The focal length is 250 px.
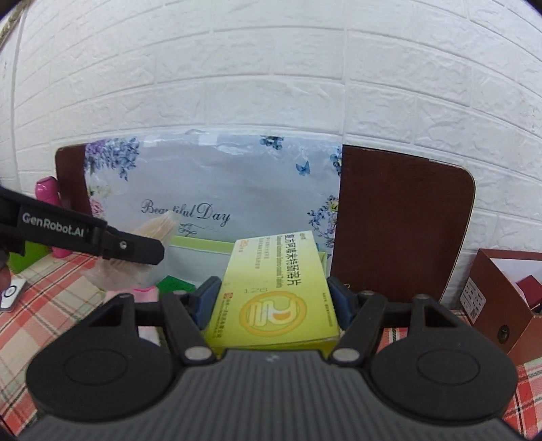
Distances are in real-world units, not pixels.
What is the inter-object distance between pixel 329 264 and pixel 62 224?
0.342m

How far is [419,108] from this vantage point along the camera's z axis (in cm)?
27.9

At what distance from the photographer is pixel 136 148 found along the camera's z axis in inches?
14.46

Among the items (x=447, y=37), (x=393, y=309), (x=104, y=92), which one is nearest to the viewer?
(x=393, y=309)

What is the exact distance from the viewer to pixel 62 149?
42.5 centimetres

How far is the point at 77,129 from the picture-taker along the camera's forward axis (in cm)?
40.9

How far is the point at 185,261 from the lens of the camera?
1.314ft

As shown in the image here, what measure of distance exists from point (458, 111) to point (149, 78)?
48.8 centimetres

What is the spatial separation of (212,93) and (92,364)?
0.368 m

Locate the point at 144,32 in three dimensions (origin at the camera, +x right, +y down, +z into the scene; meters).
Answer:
(-0.222, -0.327, 0.308)

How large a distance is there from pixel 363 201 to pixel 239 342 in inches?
10.81

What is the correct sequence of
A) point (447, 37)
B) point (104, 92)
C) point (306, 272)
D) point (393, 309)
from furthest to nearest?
point (104, 92), point (447, 37), point (306, 272), point (393, 309)

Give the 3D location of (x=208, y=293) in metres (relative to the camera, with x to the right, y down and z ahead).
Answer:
(-0.030, 0.036, 0.114)

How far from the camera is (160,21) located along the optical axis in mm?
296

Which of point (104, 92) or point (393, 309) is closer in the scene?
point (393, 309)

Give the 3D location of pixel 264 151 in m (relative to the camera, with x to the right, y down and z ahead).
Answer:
(-0.010, -0.091, 0.328)

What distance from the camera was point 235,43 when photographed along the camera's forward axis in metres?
0.298

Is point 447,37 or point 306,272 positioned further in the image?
point 447,37

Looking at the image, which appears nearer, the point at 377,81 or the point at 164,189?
the point at 377,81

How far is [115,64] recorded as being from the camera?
1.113 ft

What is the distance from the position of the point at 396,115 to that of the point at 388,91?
1.38 inches

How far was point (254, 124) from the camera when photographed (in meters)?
0.340

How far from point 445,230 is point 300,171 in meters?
0.234
